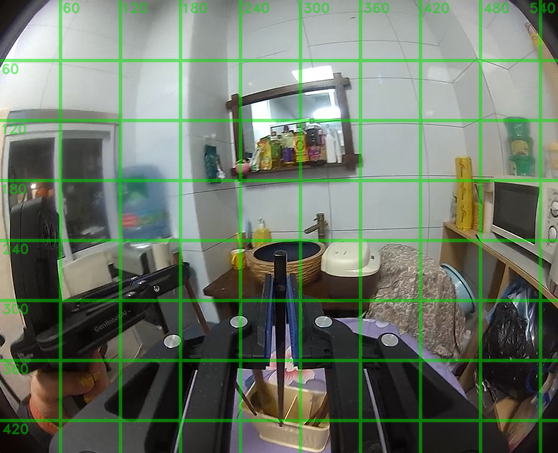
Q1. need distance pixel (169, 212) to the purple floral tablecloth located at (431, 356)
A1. The distance from pixel (169, 212) to the purple floral tablecloth located at (431, 356) is 127.4 cm.

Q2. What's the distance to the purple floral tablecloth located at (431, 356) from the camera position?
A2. The camera is separated from the purple floral tablecloth located at (431, 356) by 38.5 cm.

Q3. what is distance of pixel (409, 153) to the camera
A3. Along the camera's viewing axis, pixel (409, 153) is 98.2 cm out.

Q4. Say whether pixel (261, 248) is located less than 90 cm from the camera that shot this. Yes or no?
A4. No.

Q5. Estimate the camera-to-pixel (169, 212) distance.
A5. Pixel (169, 212) sits 106.1 cm from the camera.

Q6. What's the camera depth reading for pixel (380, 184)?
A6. From the viewpoint of this photo, pixel (380, 184) is 107.6 cm away.

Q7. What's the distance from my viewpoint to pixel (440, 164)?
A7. Pixel (440, 164) has a depth from the camera of 92.6 cm.

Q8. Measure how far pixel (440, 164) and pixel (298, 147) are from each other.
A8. In the real scene, pixel (440, 164) and pixel (298, 147) are separated by 83.0 cm, point to point.

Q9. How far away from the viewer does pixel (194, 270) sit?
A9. The distance from the camera to pixel (194, 270) is 108.9 cm.

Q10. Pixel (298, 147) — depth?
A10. Relative to the camera, pixel (298, 147) sits at a depth of 109.7 cm.

